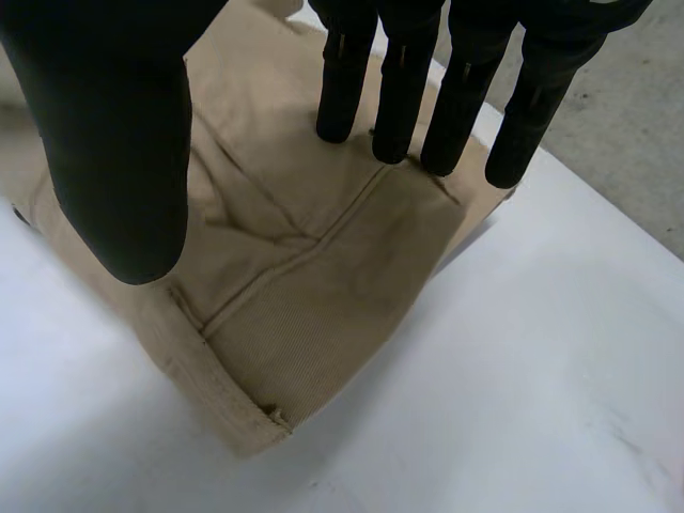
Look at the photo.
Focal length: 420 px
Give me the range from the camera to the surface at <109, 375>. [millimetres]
148

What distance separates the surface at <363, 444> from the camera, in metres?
0.172

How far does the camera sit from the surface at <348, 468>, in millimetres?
162

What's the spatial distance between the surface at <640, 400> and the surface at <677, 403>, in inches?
1.6

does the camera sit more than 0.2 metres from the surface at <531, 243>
Yes.

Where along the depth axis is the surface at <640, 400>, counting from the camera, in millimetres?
275

